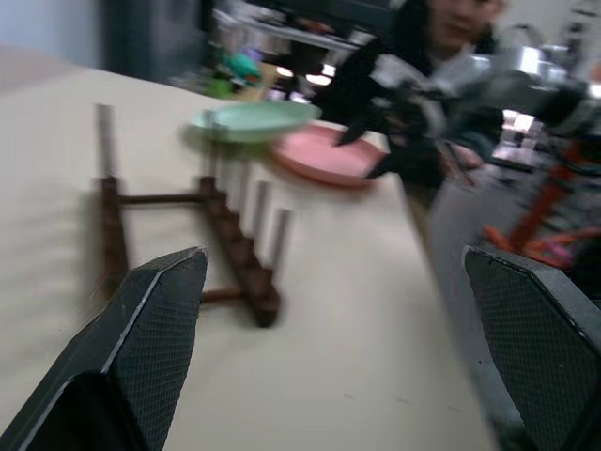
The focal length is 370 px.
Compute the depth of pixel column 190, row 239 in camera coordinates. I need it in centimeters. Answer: Close to 34.4 centimeters.
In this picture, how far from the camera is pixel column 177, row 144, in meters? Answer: Estimated at 0.515 meters.
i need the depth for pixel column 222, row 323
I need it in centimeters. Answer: 26.7 centimeters, roughly.
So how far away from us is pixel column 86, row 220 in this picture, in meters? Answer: 0.335 meters or so.
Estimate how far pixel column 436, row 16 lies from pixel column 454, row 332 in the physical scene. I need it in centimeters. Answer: I'd say 80.7 centimeters.
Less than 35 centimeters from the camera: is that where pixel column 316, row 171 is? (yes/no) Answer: no
